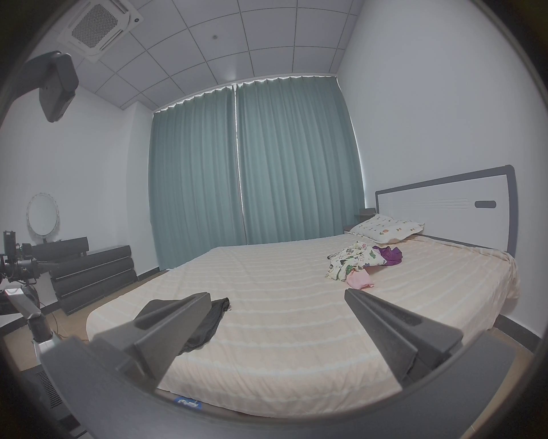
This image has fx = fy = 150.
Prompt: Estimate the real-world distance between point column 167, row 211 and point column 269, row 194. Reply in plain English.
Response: Taking depth into account, point column 167, row 211 and point column 269, row 194 are 163 centimetres apart.

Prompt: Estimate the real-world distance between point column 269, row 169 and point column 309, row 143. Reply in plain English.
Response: Taking depth into account, point column 269, row 169 and point column 309, row 143 are 67 centimetres apart.

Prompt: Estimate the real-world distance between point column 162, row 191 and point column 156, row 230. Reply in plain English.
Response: Taking depth into account, point column 162, row 191 and point column 156, row 230 are 65 centimetres apart.

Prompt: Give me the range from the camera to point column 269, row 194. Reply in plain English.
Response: From the viewpoint of this photo, point column 269, row 194 is 195 centimetres away.

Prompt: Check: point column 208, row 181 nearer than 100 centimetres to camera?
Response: no

